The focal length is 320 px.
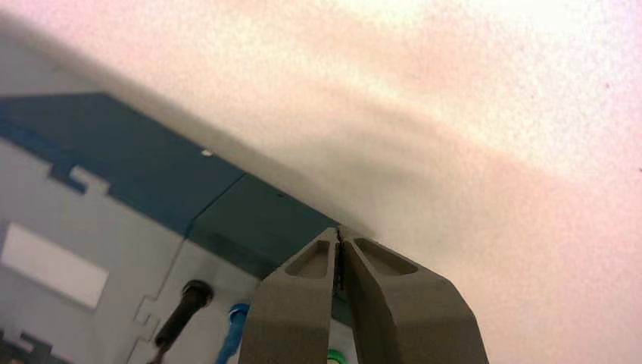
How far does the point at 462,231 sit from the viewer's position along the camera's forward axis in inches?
8.35

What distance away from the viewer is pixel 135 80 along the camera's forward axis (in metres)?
0.205

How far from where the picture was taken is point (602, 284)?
213 millimetres

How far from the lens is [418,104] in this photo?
0.191 m

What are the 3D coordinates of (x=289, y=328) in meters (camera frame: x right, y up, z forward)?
(-0.006, -0.031, 0.070)

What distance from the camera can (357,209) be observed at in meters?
0.215

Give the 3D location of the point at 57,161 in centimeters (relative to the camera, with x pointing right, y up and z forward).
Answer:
(-10.5, 0.9, 13.0)

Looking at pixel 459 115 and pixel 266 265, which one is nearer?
pixel 266 265

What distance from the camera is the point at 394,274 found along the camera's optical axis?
9.2 cm

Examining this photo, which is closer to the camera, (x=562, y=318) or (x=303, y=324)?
(x=303, y=324)

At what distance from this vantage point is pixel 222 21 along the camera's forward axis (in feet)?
0.618

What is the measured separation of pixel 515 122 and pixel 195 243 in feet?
0.612

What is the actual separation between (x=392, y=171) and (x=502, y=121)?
7.0 centimetres

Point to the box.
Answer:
[151, 174]

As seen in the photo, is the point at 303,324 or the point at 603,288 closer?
the point at 303,324

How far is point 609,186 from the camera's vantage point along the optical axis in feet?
0.636

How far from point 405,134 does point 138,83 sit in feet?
0.563

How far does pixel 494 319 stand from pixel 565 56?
176 mm
